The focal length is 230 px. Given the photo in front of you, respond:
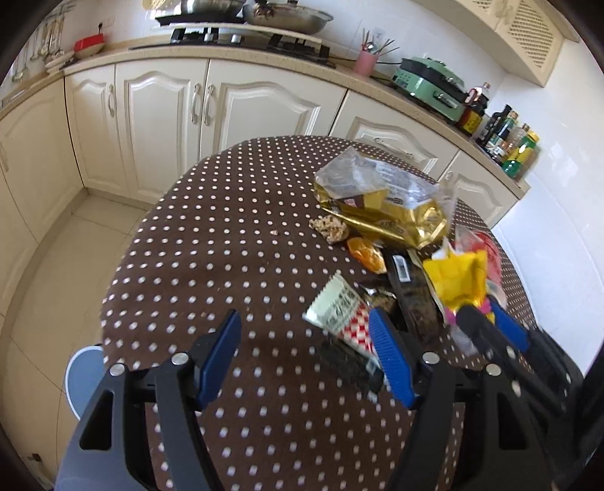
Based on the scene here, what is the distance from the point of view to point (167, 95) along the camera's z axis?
51.4 cm

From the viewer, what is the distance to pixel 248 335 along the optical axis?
12.6 cm

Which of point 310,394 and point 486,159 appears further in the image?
point 486,159

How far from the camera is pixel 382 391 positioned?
0.13 metres

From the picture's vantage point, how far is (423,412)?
1.89 inches

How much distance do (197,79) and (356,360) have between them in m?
0.76

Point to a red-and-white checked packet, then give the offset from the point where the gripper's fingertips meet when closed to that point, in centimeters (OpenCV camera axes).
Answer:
[343,316], offset (2.4, 0.4, 0.6)

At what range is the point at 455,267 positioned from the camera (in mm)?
119

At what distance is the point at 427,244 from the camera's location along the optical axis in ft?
0.50

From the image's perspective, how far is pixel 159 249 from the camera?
0.460 feet

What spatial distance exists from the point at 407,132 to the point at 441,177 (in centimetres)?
20.8

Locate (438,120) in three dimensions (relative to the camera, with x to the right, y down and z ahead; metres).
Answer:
(0.396, -0.392, 0.522)

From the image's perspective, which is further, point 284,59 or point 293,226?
point 284,59

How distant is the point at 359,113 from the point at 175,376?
26.72 inches

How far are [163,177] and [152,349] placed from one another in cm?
90.1

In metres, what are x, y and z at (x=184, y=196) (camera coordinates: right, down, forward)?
(-0.101, -0.047, 0.174)

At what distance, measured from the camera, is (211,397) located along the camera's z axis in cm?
6.5

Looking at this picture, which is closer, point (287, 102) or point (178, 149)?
point (287, 102)
